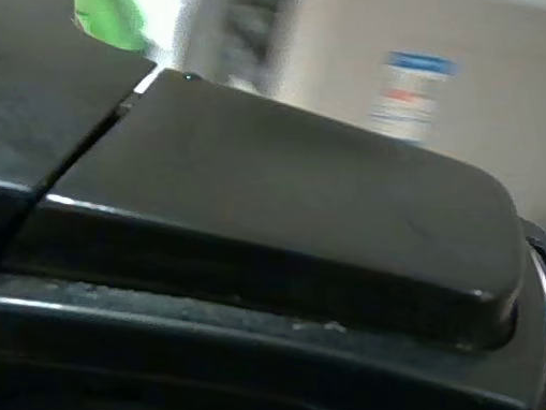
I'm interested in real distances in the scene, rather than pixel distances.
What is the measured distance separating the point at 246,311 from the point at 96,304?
1.3 cm

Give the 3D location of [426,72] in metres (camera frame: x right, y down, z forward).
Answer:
(0.103, -0.088, 0.468)

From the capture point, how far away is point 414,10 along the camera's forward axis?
1.438 ft

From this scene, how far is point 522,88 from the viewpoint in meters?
0.514

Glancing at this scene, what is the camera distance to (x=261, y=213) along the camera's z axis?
67mm

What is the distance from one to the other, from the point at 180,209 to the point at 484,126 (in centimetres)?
48.7

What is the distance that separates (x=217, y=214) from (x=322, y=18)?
36.9 centimetres

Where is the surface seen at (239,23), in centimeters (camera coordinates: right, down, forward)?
(-1.9, -11.4, 46.5)

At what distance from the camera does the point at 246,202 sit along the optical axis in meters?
0.069

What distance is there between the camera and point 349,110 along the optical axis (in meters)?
0.460

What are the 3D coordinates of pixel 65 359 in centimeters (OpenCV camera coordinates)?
(-1.8, 1.4, 6.3)

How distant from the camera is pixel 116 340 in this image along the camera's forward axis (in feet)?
0.204

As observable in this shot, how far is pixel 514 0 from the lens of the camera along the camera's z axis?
0.476 meters

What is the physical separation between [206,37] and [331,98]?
10.4 cm

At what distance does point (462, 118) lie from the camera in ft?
1.659

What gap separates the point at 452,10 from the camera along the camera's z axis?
0.450 metres

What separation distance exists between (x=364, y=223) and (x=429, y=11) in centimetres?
40.5
